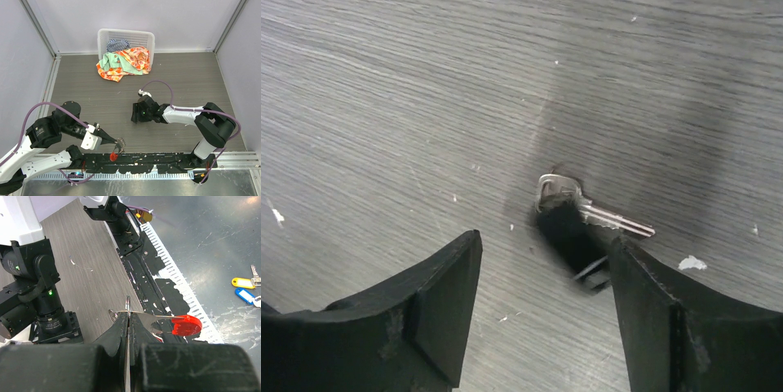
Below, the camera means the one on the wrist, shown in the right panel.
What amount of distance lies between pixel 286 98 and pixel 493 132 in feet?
0.478

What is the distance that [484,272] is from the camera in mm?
191

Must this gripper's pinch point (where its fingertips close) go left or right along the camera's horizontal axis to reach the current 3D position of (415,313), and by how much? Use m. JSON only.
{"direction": "left", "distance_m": 0.033}

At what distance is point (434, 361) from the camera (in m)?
0.093

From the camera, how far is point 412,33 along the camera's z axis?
168 mm

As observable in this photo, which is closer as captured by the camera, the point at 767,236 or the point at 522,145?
the point at 767,236

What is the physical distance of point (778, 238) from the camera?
119mm

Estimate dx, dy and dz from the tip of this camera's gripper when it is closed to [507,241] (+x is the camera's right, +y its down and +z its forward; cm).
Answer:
(-1.6, 0.3, 2.8)

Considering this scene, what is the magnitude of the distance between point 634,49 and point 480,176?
8.9 centimetres

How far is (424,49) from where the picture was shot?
16.7 cm

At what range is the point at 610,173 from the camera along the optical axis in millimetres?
142

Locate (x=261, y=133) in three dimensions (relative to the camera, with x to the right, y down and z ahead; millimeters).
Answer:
(-172, -41, 247)

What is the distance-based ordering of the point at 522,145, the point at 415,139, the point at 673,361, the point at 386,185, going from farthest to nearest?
the point at 386,185
the point at 415,139
the point at 522,145
the point at 673,361

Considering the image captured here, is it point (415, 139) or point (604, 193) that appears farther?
point (415, 139)

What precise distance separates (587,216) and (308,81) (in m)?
0.177

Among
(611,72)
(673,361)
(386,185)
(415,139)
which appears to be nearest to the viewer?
(673,361)

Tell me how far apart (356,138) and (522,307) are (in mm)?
131

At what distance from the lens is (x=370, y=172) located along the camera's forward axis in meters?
0.209

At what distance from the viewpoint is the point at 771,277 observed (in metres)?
0.123

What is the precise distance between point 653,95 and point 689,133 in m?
0.019

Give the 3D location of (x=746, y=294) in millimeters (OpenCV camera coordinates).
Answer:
(88, 38, 129)

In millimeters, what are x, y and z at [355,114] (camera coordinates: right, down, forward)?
(-90, -44, 200)

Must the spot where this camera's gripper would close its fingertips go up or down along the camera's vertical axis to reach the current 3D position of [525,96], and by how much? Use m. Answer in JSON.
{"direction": "up", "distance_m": 0.062}

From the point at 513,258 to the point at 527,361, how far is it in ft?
0.210

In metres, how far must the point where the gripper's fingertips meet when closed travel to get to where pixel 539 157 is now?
0.037

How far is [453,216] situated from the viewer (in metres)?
0.189

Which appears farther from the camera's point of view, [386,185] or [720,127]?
[386,185]
